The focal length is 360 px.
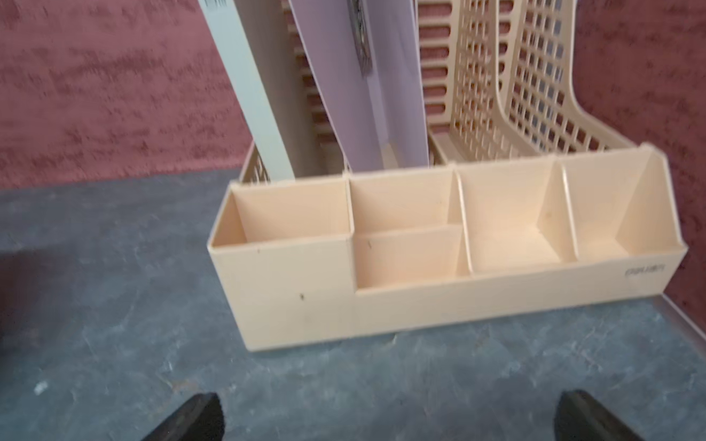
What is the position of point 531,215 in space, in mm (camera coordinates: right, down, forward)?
(150, -4, 289)

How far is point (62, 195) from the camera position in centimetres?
46.4

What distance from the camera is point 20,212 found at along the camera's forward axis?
0.44 meters

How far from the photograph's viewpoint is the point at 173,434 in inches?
3.36

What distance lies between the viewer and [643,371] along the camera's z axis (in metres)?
0.23

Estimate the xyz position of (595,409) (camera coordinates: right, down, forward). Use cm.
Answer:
(5.8, 4.2, 8.2)

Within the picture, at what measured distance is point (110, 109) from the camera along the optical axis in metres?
0.48

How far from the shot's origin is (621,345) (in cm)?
24.6

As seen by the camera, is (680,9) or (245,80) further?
(680,9)

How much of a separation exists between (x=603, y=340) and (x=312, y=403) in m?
0.21

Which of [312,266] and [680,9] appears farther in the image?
[680,9]

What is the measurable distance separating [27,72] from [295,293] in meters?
0.45

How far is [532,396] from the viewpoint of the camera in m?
0.23

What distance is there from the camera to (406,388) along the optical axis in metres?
0.24

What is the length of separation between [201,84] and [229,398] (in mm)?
366

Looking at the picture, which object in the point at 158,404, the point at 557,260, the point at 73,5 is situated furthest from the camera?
the point at 73,5

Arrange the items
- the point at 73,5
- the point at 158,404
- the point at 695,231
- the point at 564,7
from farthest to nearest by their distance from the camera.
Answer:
the point at 73,5
the point at 564,7
the point at 695,231
the point at 158,404

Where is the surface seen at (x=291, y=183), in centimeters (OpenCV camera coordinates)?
(-4.3, -2.5, 26.1)

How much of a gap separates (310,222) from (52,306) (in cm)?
23.5

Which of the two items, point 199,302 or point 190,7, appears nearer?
point 199,302

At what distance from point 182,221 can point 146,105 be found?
171 millimetres

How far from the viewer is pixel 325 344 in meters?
0.27

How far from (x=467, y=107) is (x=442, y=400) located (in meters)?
0.33
